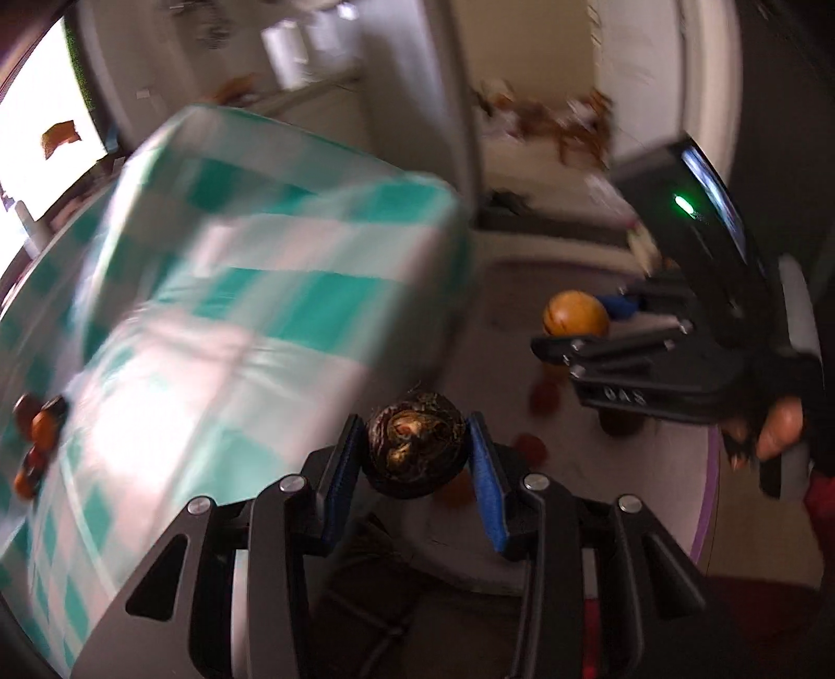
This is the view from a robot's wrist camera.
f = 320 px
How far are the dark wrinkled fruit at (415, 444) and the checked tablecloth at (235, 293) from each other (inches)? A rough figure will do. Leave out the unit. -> 8
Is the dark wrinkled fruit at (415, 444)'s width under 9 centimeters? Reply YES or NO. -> YES
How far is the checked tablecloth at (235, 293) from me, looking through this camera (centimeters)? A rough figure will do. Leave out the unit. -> 22
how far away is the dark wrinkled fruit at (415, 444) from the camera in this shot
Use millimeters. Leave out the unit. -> 103
